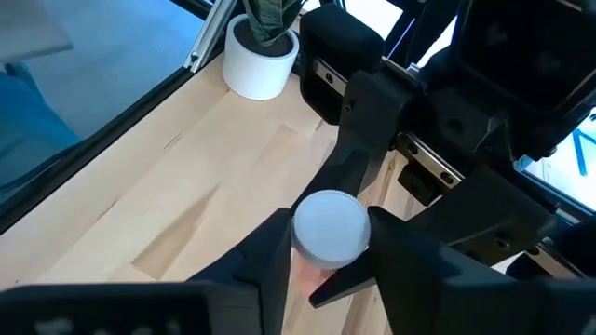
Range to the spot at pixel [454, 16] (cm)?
69.1
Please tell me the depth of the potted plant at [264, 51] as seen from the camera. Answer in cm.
39.1
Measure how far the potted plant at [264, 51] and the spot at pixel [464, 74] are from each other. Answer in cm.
31.9
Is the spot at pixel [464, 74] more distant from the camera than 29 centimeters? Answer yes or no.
no
